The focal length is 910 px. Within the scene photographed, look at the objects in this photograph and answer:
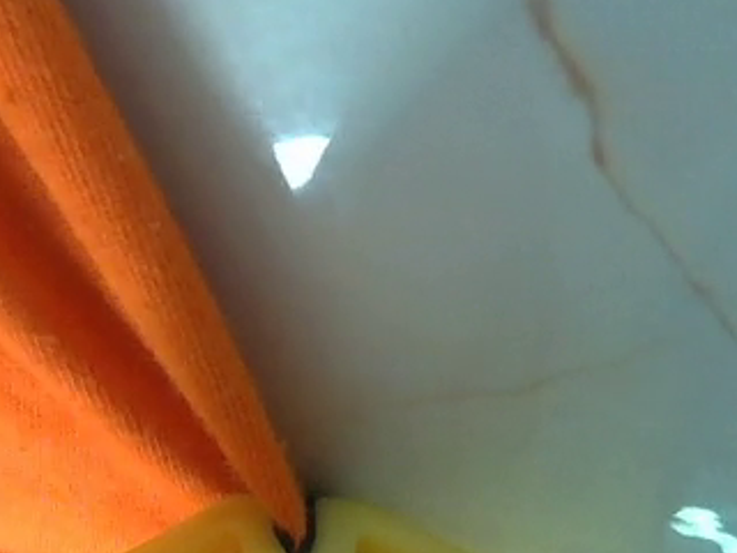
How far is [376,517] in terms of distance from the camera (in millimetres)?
87

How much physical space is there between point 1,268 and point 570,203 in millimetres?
49

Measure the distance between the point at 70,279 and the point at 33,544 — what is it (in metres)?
0.04

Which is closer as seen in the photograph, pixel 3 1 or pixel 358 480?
pixel 3 1

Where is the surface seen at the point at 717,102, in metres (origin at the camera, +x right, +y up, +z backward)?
(0.022, 0.011, -0.059)

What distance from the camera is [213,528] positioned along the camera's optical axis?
8.3 centimetres

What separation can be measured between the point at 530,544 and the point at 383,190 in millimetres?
39

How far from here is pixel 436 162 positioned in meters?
0.07

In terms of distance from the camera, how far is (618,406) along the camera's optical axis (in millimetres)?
75

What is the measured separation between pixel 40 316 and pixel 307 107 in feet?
0.11

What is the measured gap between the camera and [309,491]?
0.309 feet

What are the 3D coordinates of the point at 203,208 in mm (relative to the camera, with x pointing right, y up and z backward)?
(-14, 6, -76)

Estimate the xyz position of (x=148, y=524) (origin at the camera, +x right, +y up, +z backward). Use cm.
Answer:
(-2.4, -2.6, -9.7)

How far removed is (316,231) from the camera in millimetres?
74

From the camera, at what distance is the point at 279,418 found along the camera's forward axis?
0.09 metres

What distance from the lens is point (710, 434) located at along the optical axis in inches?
2.92

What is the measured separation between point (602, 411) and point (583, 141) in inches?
0.96

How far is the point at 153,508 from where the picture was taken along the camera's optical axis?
95 millimetres

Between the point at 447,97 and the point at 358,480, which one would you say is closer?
the point at 447,97
